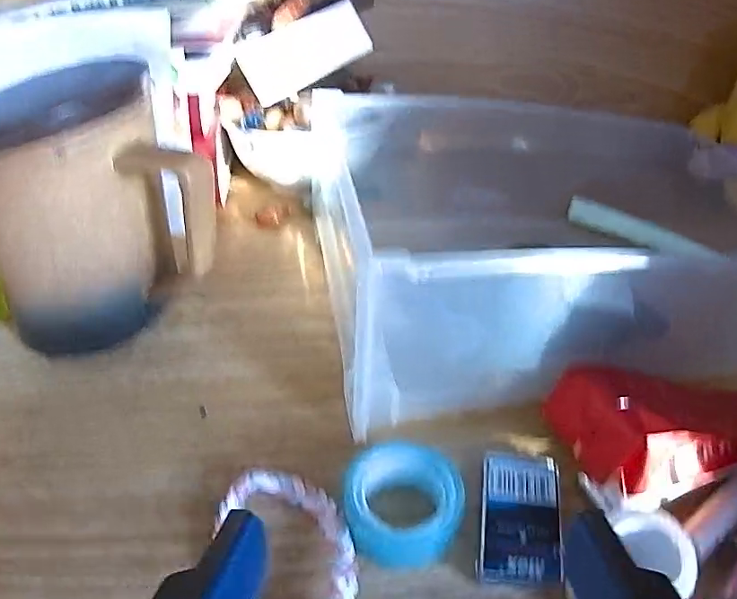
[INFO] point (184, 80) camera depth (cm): 26
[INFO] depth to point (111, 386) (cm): 22
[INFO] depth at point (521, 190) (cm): 33
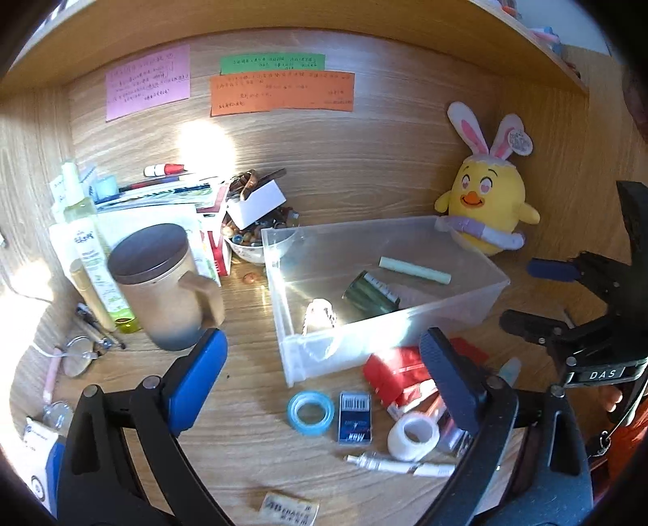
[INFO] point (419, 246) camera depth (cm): 37
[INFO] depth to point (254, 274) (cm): 33
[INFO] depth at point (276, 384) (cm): 21
